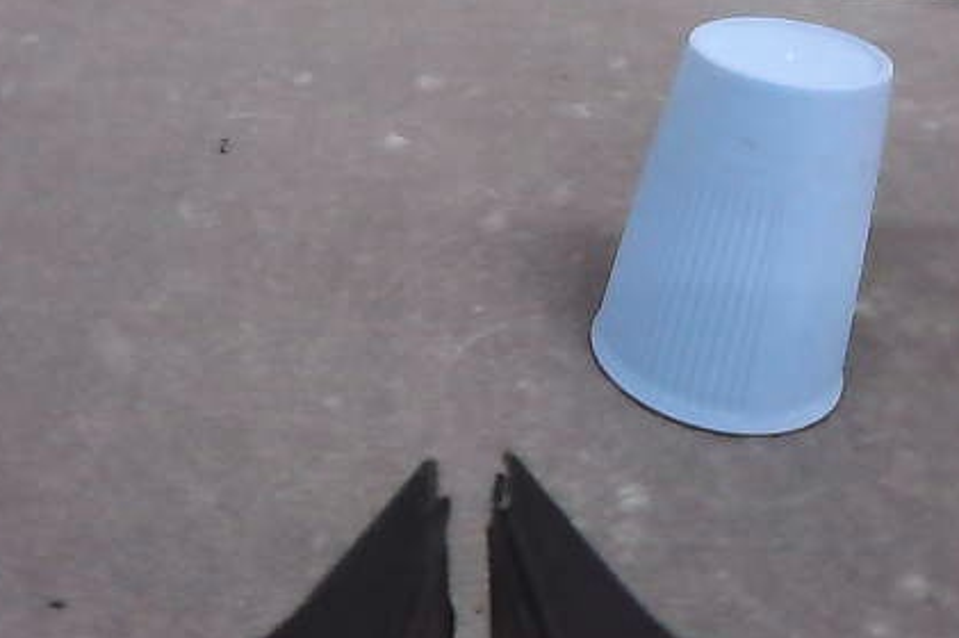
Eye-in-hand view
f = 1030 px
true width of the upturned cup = 72 mm
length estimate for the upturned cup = 128 mm
